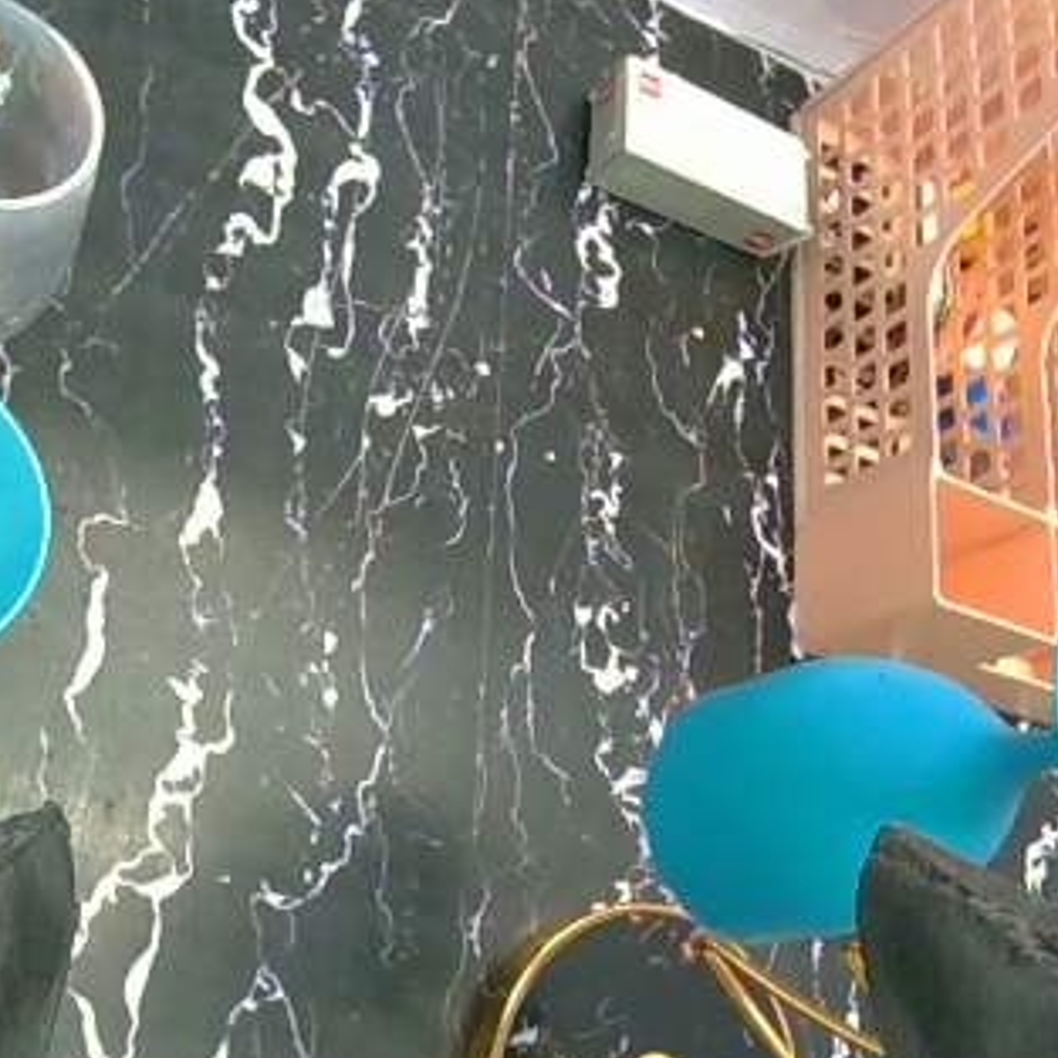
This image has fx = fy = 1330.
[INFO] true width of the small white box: 6 centimetres
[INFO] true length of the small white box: 12 centimetres
